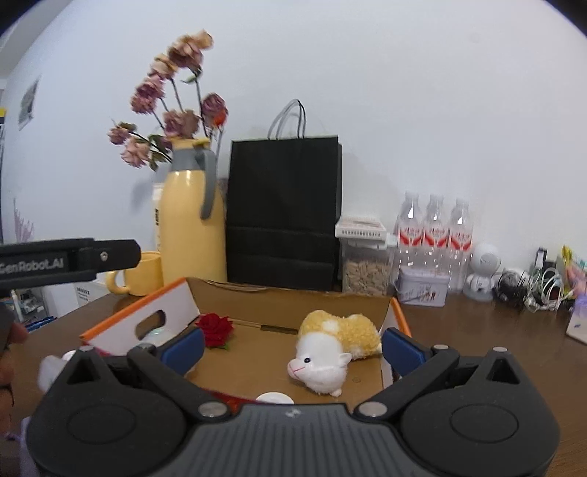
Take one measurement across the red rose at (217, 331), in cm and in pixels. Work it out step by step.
Actual size ≈ 5.2 cm
Edge pixels: (209, 313), (225, 347)
Apparent size = sqrt((225 - 209)^2 + (347 - 313)^2) = 38 px
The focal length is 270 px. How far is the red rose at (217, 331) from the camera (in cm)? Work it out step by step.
Distance from the camera = focal length * actual size / apparent size = 270 * 5.2 / 38 = 36.9 cm
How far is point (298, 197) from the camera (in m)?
0.55
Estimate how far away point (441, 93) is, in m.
0.50
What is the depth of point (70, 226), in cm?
95.0
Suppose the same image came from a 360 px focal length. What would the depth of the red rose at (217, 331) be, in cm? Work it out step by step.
Distance from the camera = focal length * actual size / apparent size = 360 * 5.2 / 38 = 49.3 cm
